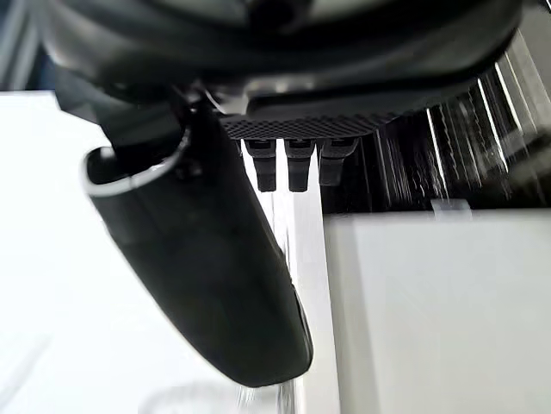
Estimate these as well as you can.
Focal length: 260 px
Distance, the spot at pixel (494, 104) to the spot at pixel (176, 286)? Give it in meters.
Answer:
0.568 m
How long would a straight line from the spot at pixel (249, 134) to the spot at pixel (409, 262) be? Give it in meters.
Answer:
0.332 m
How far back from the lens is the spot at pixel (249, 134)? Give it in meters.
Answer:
0.080 m
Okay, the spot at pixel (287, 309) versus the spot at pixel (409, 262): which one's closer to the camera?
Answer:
the spot at pixel (287, 309)
